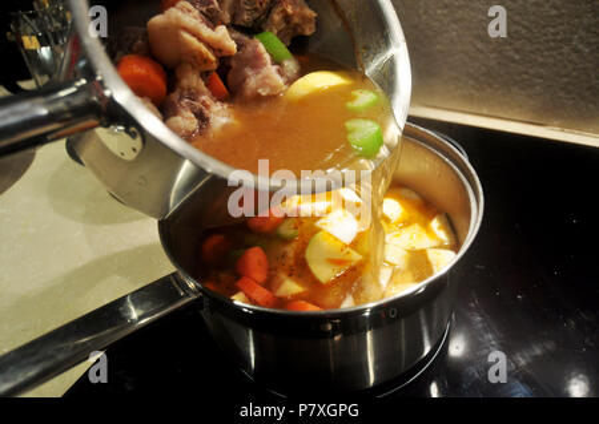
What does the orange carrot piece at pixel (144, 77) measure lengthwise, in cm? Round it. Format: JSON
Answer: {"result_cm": 3}
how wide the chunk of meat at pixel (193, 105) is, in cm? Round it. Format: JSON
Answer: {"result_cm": 4}
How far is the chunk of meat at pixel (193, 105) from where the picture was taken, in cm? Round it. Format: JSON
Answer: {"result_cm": 47}
